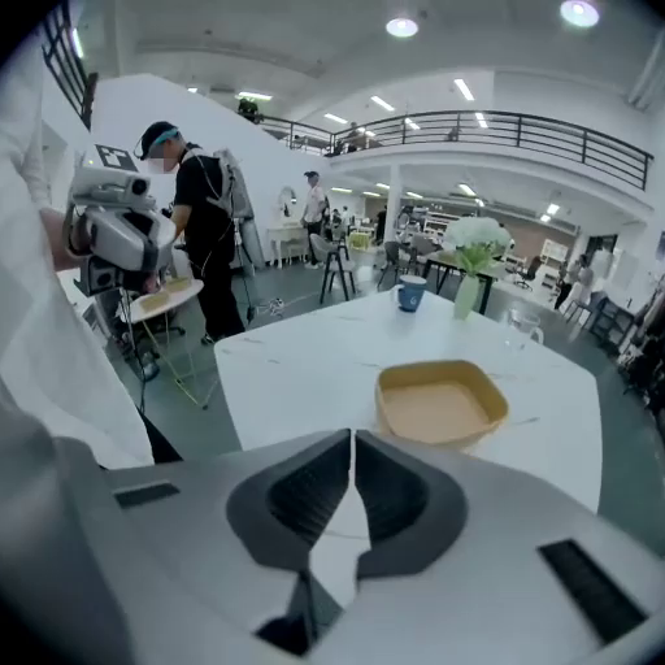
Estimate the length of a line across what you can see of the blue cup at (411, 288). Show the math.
Actual span ≈ 10.0 cm
Edges: (406, 311), (414, 276)
Apparent span = √((414 - 406)² + (311 - 276)²) = 36 px
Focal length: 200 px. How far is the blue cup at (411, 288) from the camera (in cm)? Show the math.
Depth = focal length · actual span / apparent span = 200 · 10.0 / 36 = 55.6 cm
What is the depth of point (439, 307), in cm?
60.1
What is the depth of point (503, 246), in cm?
38.5
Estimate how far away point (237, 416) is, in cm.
25.3
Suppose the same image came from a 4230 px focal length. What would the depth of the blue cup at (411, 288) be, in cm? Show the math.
Depth = focal length · actual span / apparent span = 4230 · 10.0 / 36 = 1175.0 cm
